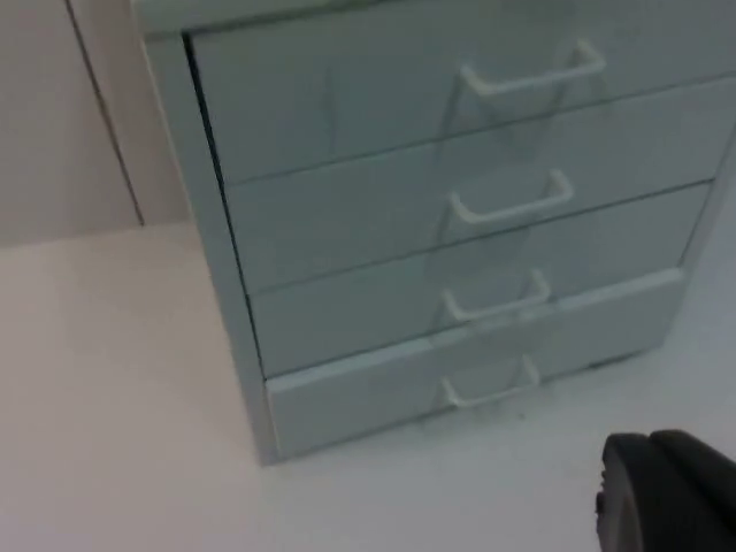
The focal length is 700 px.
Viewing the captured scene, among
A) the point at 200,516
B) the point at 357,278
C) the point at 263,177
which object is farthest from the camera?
the point at 200,516

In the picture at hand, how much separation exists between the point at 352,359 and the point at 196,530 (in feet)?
0.523

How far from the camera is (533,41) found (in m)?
0.342

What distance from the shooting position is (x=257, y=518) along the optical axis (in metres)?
0.487

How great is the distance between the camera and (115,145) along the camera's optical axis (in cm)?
62.9

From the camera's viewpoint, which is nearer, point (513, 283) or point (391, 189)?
point (391, 189)

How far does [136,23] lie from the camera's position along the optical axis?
0.912 ft

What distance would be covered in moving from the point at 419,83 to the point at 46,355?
416mm

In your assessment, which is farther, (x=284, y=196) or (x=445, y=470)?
(x=445, y=470)

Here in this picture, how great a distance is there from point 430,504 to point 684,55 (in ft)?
1.054

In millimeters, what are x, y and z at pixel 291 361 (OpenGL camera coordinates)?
(-52, -47, -448)

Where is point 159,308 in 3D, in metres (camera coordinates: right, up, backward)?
(-0.188, -0.018, -0.624)

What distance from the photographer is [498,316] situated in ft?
1.570

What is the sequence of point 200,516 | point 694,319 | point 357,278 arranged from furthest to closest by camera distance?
point 694,319, point 200,516, point 357,278

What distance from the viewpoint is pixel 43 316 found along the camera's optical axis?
619mm

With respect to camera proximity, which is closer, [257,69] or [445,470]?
[257,69]

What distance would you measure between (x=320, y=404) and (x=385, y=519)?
9.1 centimetres

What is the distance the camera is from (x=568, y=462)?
1.681 feet

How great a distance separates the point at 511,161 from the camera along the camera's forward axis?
390mm

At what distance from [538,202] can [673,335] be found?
252 mm

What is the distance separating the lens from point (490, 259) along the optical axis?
1.447 feet

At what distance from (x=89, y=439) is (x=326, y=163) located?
0.315 metres

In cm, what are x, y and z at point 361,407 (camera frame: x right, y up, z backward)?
(-0.8, -8.4, -49.4)
